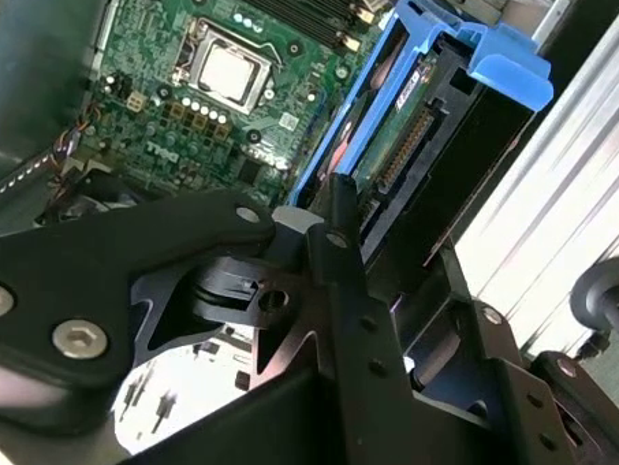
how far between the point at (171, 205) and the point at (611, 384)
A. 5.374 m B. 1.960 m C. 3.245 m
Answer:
B.
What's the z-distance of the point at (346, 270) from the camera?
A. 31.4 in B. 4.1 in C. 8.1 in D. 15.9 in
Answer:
B.
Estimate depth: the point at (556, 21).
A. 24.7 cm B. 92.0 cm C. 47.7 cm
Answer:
A.
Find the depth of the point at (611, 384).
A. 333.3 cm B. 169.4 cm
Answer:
B.
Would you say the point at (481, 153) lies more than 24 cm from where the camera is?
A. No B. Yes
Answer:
A.
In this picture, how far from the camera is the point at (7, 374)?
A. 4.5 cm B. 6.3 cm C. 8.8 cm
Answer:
B.
